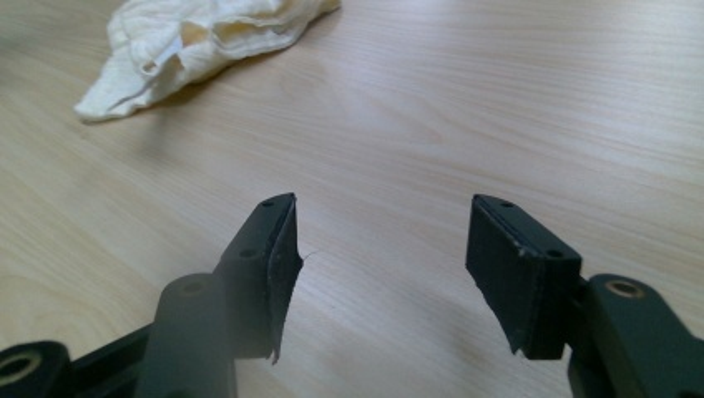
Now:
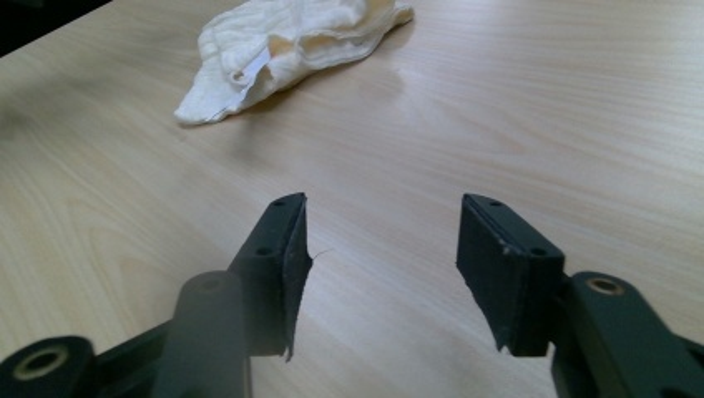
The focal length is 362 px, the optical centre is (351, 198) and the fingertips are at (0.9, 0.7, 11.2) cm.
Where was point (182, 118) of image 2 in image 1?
[84, 113]
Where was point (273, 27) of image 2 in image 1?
[189, 14]
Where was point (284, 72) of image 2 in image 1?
[197, 61]
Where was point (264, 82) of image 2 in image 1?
[176, 72]
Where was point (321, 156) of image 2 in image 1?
[235, 152]
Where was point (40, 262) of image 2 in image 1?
out of view
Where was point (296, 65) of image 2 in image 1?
[211, 54]
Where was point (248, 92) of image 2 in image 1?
[157, 83]
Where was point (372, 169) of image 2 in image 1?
[288, 164]
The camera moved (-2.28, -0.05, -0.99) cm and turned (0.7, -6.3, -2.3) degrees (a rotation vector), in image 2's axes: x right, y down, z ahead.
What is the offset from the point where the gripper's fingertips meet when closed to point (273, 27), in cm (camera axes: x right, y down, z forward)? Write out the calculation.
Match in image 1: (189, 14)
Lens distortion: small
With the camera's turn undone = (189, 14) rotated by (-0.7, 6.3, 2.3) degrees = (242, 21)
Shift in x = 242 - 273 = -31 px
Pixels from centre = 242 - 351 = -109 px
Depth = (focal length * move right - pixels from centre * move ahead) / shift = (362 * (-2.28) - (-109) * (-0.99)) / (-31) = (-825.36 - 107.91) / (-31) = -933.27 / (-31) = 30.1 cm
Right of the camera: about -6.6 cm
Down from the camera: about -14.4 cm
From the fingertips = (right, down, depth) - fingertips = (-6.6, -14.4, 30.1) - (0.9, 0.7, 11.2) = (-7.5, -15.1, 18.9) cm
Between the fingers? no
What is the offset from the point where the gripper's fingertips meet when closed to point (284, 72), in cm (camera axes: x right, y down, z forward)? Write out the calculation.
Match in image 1: (197, 61)
Lens distortion: small
With the camera's turn undone = (197, 61) rotated by (-0.7, 6.3, 2.3) degrees = (248, 66)
Shift in x = 248 - 284 = -36 px
Pixels from centre = 248 - 351 = -103 px
Depth = (focal length * move right - pixels from centre * move ahead) / shift = (362 * (-2.28) - (-103) * (-0.99)) / (-36) = (-825.36 - 101.97) / (-36) = -927.33 / (-36) = 25.8 cm
Right of the camera = (x - centre x) * depth / focal length = (284 - 351) * 25.8 / 362 = -4.8 cm
Down from the camera = (y - centre y) * depth / focal length = (72 - 198) * 25.8 / 362 = -9.0 cm
From the fingertips = (right, down, depth) - fingertips = (-4.8, -9.0, 25.8) - (0.9, 0.7, 11.2) = (-5.7, -9.7, 14.6) cm
Between the fingers? no
